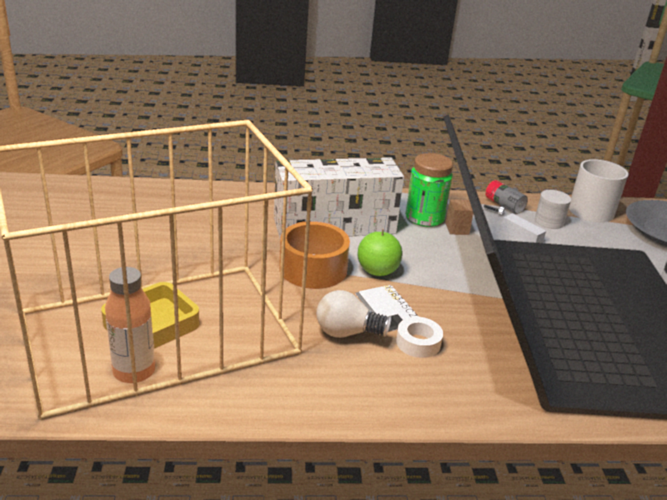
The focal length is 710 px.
Estimate the true distance between the mug at column 598, row 191 and the card at column 387, row 304.
A) 89.8 centimeters
B) 43.3 centimeters
Answer:
B
Estimate the distance between the camera and the bottle at column 137, row 327.
A) 71.3 centimeters
B) 140.1 centimeters
Answer:
A
What's the camera depth reading for the jar at column 429, row 189?
A) 318.2 centimeters
B) 181.7 centimeters
C) 103.7 centimeters
Answer:
C
Give me the range from the camera to the mug at column 598, row 191.
A) 216.3 centimeters
B) 110.6 centimeters
Answer:
B
